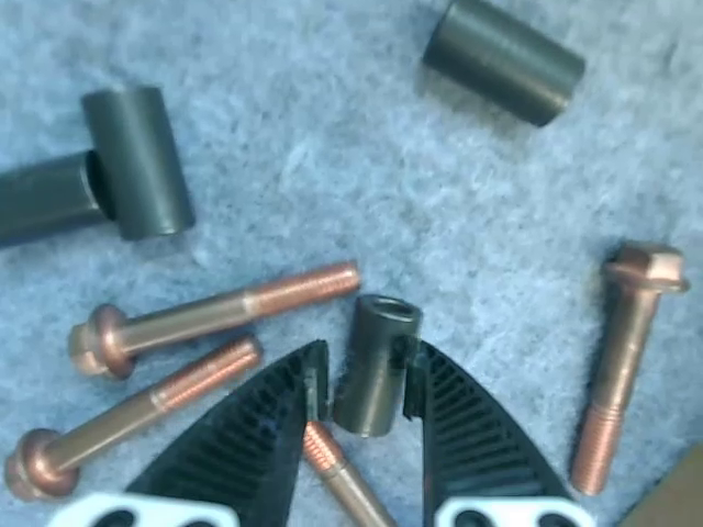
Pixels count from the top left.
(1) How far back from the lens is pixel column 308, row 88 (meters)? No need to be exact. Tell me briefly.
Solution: The distance from the camera to pixel column 308, row 88 is 0.12 meters.
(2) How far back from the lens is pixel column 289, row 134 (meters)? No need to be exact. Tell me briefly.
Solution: The distance from the camera to pixel column 289, row 134 is 0.13 meters.
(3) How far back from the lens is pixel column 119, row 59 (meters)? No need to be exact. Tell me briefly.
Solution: The distance from the camera to pixel column 119, row 59 is 0.12 meters.
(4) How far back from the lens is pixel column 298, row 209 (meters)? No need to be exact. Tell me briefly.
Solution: The distance from the camera to pixel column 298, row 209 is 0.13 meters.
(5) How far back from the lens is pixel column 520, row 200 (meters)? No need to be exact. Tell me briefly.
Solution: The distance from the camera to pixel column 520, row 200 is 0.13 meters.
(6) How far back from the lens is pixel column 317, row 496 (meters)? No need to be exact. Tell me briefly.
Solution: The distance from the camera to pixel column 317, row 496 is 0.15 meters.
